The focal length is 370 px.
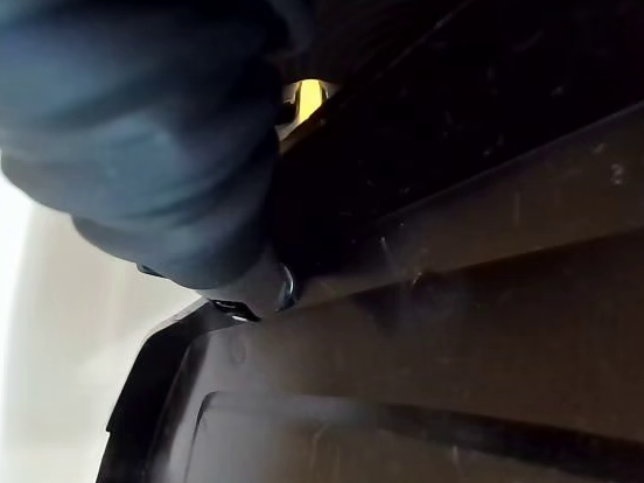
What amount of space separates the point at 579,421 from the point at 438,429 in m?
0.028

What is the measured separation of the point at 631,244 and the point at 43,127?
105 mm

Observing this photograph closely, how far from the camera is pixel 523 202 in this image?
8.1 cm

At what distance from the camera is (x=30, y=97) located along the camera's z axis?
0.200 feet

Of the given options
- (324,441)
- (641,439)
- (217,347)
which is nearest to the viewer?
(641,439)

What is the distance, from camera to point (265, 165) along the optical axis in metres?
0.089

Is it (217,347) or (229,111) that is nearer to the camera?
(229,111)

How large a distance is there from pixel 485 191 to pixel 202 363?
0.497ft

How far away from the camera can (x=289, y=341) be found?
13.0 cm

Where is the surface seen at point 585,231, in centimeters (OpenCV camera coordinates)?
(5.0, -0.2, 7.1)

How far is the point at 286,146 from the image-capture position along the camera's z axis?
0.398 feet

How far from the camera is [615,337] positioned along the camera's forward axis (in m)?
0.063

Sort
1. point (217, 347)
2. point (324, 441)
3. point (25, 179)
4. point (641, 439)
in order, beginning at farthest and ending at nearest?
point (217, 347)
point (324, 441)
point (25, 179)
point (641, 439)

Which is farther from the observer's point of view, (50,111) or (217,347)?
(217,347)

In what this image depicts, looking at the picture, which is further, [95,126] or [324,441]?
[324,441]

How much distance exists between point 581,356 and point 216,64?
3.30 inches

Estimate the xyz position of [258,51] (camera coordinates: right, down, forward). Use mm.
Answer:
(-12, -37, 72)

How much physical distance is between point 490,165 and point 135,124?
78mm

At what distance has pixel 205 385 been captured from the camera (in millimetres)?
170

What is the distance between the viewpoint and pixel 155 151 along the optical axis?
0.235 feet

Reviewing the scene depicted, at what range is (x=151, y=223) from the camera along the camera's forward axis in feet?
0.282

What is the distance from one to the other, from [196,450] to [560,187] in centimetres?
16.8

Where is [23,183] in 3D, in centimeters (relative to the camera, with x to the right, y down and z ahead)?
(-6.3, -1.2, 7.9)
